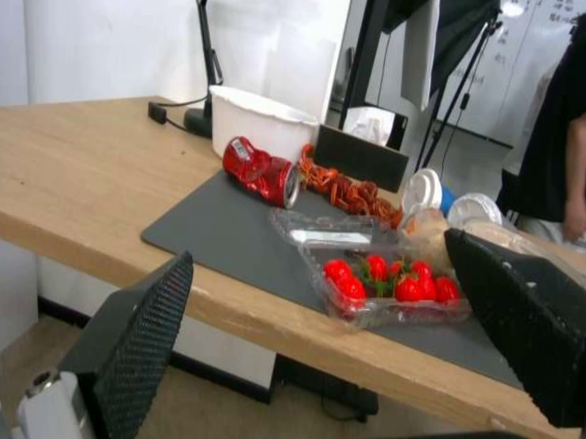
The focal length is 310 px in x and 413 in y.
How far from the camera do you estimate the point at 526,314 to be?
0.080 meters

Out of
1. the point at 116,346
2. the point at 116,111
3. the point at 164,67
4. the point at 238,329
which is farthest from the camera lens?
the point at 164,67

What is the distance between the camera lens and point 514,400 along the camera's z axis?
0.848 feet

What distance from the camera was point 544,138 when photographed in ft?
4.363

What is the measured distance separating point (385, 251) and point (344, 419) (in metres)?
0.959

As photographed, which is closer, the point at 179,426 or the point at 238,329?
the point at 238,329

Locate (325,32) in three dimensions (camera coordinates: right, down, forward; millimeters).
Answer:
(85, -363, 794)

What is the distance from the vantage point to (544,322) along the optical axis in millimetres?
74

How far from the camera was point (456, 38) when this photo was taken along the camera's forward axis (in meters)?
1.232

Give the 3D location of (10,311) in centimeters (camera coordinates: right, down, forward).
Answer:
(-94.2, 22.9, 100.0)

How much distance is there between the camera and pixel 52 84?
91.8 centimetres

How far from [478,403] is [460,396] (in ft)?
0.048

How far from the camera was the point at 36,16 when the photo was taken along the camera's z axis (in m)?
0.875

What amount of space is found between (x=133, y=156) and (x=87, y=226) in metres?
0.205

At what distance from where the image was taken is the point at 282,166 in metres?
0.451

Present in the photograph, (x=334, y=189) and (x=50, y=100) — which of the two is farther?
(x=50, y=100)

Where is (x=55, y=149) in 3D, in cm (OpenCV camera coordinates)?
(-31.9, -7.1, 40.5)

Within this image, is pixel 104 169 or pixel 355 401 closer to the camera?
pixel 104 169

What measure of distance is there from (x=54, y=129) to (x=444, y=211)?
64.5 centimetres

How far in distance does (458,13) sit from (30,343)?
6.016ft

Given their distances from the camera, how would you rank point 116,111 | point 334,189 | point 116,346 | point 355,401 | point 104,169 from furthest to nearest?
point 355,401
point 116,111
point 334,189
point 104,169
point 116,346

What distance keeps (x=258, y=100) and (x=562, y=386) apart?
2.257 ft

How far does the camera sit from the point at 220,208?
402mm
